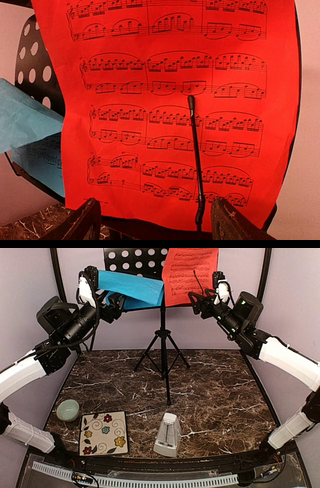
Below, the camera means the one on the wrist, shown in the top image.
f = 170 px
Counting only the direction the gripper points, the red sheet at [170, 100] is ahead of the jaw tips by 7 cm.
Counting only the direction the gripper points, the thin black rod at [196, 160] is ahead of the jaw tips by 5 cm.
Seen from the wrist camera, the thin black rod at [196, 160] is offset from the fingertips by 3 cm to the right.
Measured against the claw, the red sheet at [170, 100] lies right.
